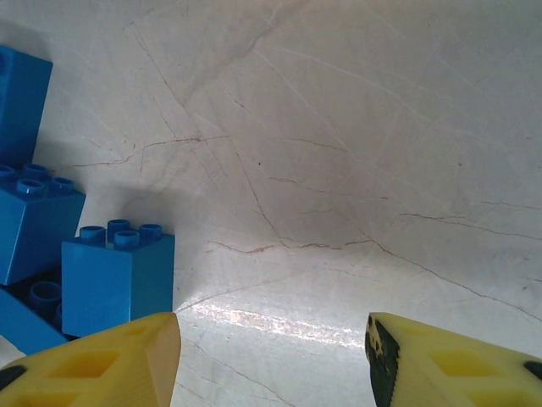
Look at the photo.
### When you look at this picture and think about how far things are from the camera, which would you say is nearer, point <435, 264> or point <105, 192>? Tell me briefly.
Between point <435, 264> and point <105, 192>, the one closer to the camera is point <435, 264>.

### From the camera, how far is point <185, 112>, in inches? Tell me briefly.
Along the camera's viewing axis, point <185, 112> is 5.6 inches out.

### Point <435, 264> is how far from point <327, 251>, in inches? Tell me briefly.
Taking depth into account, point <327, 251> and point <435, 264> are 1.6 inches apart.

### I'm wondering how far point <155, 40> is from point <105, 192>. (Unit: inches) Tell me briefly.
Point <105, 192> and point <155, 40> sit about 2.8 inches from each other.

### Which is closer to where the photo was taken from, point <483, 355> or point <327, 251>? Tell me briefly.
Of point <483, 355> and point <327, 251>, nearest the camera position is point <483, 355>.

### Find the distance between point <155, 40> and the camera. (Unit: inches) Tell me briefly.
The camera sees point <155, 40> at a depth of 5.6 inches.

